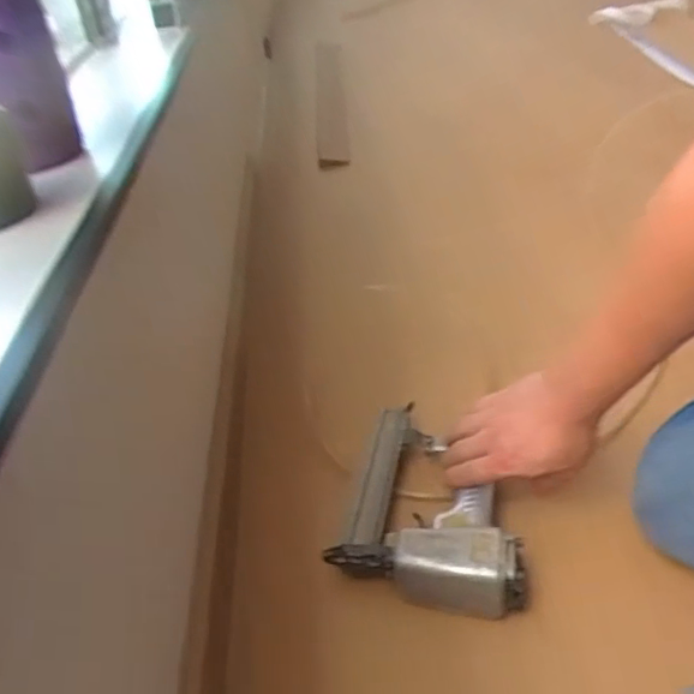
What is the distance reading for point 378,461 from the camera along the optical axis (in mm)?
705

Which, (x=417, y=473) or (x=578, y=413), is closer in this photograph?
(x=578, y=413)

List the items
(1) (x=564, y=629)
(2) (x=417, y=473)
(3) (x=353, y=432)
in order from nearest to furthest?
(1) (x=564, y=629), (2) (x=417, y=473), (3) (x=353, y=432)

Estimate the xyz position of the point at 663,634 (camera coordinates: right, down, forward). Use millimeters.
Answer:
(270, 245, 593)

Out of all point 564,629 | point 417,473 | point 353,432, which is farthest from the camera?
point 353,432

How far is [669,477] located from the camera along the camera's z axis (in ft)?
1.82

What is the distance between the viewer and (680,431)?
57.0cm

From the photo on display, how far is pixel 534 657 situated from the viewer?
2.026 ft

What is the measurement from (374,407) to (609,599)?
3.002 feet

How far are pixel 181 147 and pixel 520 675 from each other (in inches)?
42.92

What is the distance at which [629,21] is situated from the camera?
2.30 m

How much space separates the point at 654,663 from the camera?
0.59 m

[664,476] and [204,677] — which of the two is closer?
[664,476]

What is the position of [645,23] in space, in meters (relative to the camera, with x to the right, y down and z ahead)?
(1.007, -1.093, 2.348)

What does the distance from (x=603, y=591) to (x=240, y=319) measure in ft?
3.06

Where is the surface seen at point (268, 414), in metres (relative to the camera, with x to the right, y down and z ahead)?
(-0.164, 0.141, 1.449)

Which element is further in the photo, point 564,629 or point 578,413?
point 564,629

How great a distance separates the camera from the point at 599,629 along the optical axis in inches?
24.05

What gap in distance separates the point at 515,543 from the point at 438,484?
0.440 feet

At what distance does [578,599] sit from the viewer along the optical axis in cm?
62.3

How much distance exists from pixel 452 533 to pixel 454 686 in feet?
0.48

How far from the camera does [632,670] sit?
0.59 meters

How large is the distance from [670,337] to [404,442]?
1.052ft
